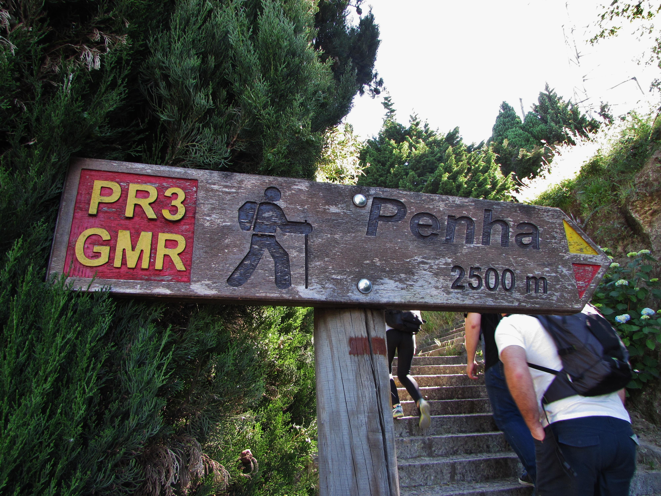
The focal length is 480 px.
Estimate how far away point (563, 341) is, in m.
2.028
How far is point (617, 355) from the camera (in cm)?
196.1
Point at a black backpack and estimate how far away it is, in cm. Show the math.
Location: (585, 357)
Edge pixels: (564, 316), (605, 393)
Size in pixels = √((605 − 564)² + (393 − 316)²) = 87 px
Physical size ≈ 36.0 cm
Distance = focal length × physical size ÷ size in pixels = 480 × 36.0 ÷ 87 = 198.6 cm
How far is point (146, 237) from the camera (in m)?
1.507
